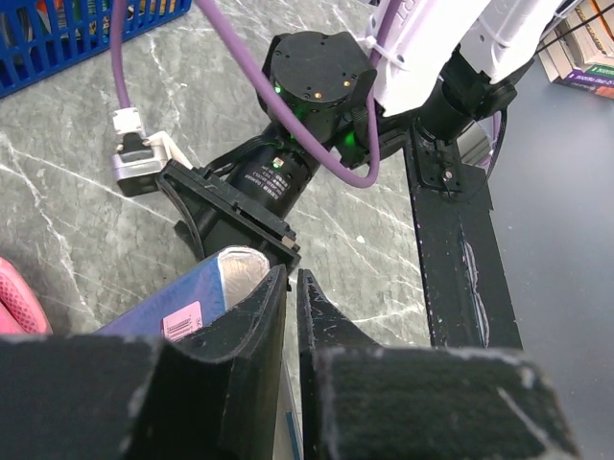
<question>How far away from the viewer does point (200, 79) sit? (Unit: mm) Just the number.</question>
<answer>433</answer>
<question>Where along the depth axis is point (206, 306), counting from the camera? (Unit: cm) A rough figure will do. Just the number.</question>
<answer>14</answer>
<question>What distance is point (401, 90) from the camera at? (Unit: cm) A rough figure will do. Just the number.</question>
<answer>28</answer>
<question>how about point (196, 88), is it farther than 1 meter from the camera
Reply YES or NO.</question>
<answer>NO.</answer>
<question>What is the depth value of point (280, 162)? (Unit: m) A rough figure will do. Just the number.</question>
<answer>0.29</answer>
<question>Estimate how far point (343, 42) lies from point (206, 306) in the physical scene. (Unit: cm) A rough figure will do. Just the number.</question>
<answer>20</answer>
